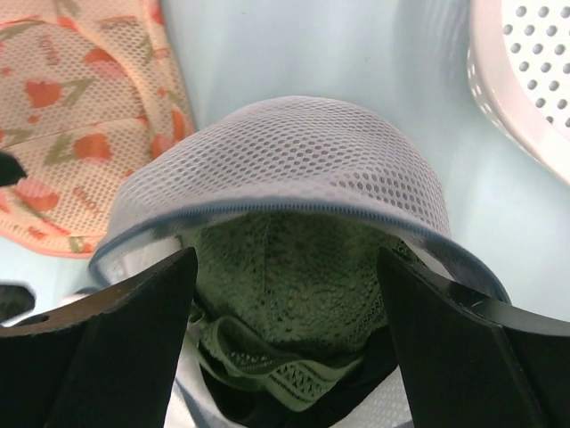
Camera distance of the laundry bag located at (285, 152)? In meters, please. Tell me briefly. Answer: Approximately 0.13 metres.
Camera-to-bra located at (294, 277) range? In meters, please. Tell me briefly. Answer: About 0.16 metres.
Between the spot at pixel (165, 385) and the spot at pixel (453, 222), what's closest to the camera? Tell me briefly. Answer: That would be the spot at pixel (165, 385).
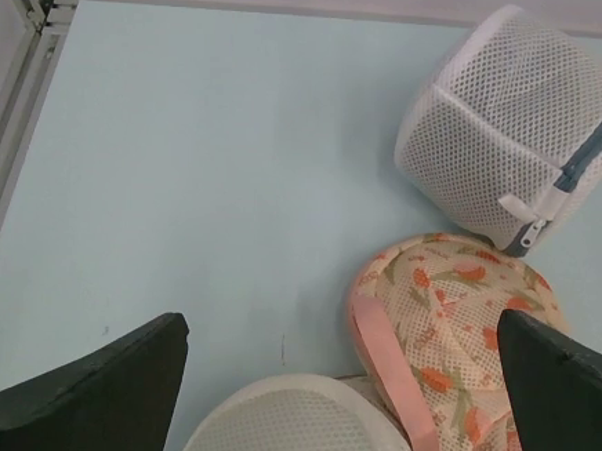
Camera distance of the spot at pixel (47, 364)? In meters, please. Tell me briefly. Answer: Approximately 0.41 metres.
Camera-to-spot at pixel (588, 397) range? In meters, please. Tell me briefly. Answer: About 0.09 metres.
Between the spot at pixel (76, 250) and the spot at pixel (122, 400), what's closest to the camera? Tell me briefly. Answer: That would be the spot at pixel (122, 400).
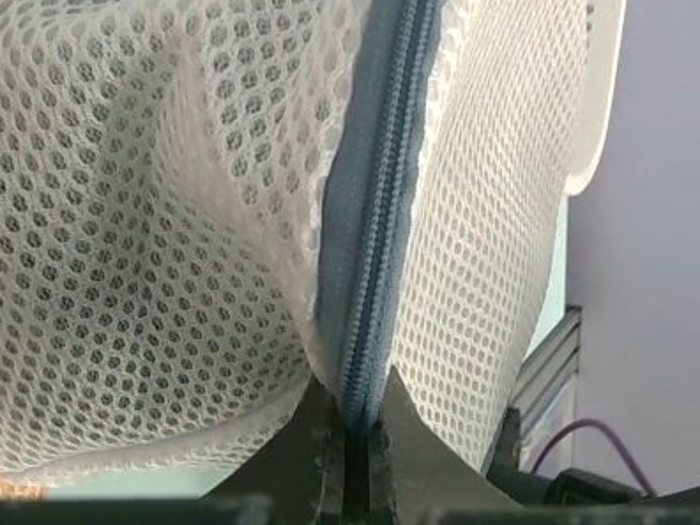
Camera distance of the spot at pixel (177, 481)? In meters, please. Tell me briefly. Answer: Approximately 0.27 metres.
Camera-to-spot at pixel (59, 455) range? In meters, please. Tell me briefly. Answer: About 0.14 metres.
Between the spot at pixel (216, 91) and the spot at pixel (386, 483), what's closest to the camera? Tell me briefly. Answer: That would be the spot at pixel (386, 483).
